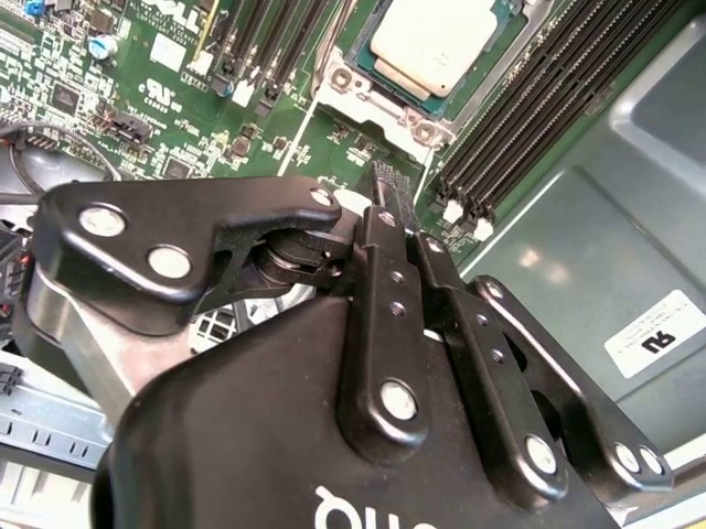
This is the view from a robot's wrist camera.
What's the depth of point (209, 376) in this frame? approximately 63 mm
Relative to the camera, is point (66, 78) nearer than point (702, 150)? Yes or no? no
In terms of distance from the camera, does point (453, 440) exceed point (360, 244)? Yes or no? no
How far from the camera would you say point (526, 287) is? approximately 207 mm
So how far away from us is point (218, 154) in this picture? approximately 224 mm
